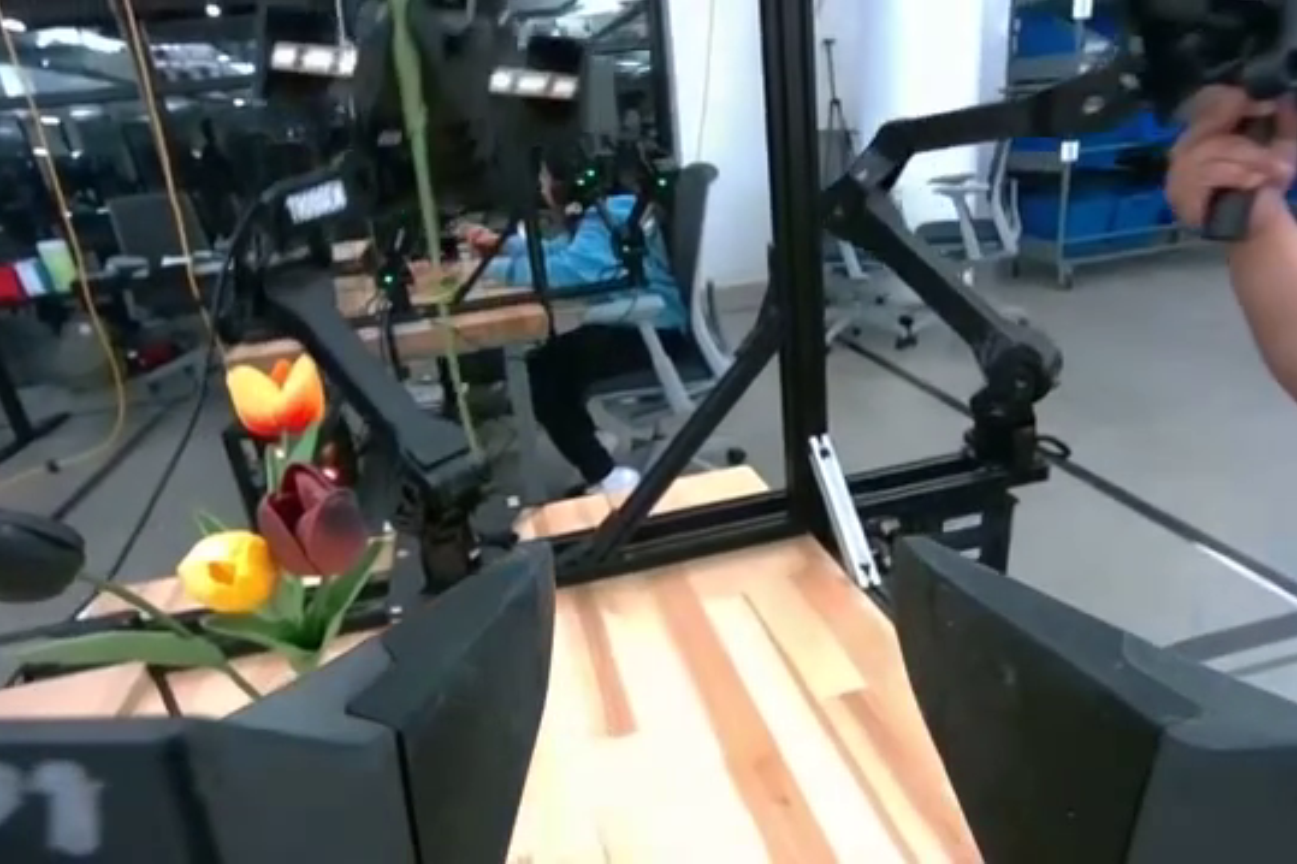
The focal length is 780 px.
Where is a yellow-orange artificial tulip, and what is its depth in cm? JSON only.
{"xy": [227, 571], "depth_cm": 28.4}
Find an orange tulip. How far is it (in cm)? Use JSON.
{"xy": [280, 398], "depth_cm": 43.2}
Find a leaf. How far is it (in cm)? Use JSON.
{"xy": [157, 648], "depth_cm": 34.9}
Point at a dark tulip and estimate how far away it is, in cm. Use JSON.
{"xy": [8, 552], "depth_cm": 28.2}
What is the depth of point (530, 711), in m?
0.092
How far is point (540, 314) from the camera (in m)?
1.935
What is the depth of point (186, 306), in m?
3.907
